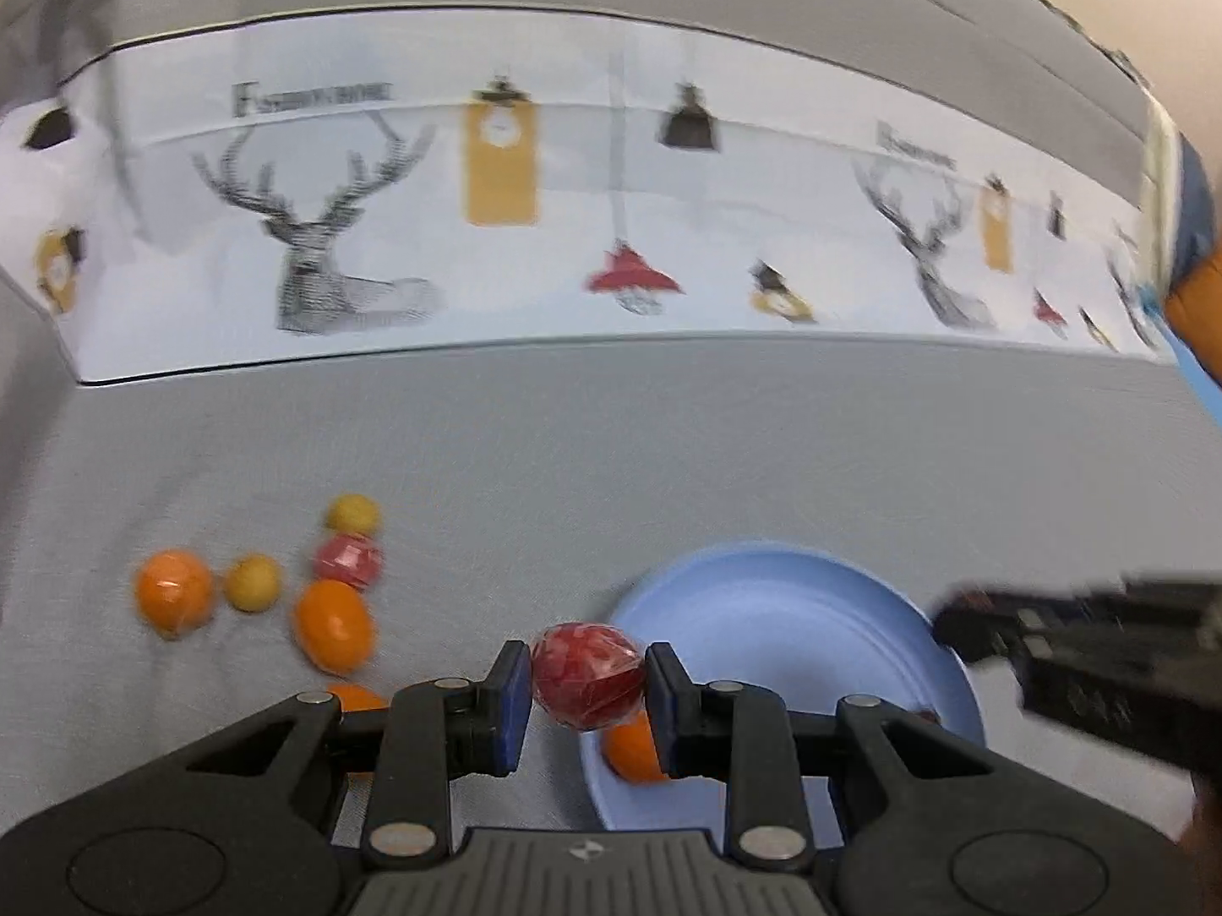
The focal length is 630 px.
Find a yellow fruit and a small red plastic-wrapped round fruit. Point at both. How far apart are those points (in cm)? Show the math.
Yellow fruit: pixel (255, 579), depth ≈ 25.8 cm
Small red plastic-wrapped round fruit: pixel (584, 666), depth ≈ 14.9 cm
Difference across the image ≈ 15.3 cm
Depth difference = 25.8 - 14.9 = 10.9 cm
Distance = sqrt(difference across the image^2 + depth difference^2) = sqrt(15.3^2 + 10.9^2) = 18.8 cm
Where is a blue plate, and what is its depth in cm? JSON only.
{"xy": [790, 620], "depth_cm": 30.6}
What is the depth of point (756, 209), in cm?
52.7
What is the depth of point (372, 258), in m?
0.438
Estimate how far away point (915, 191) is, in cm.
57.2
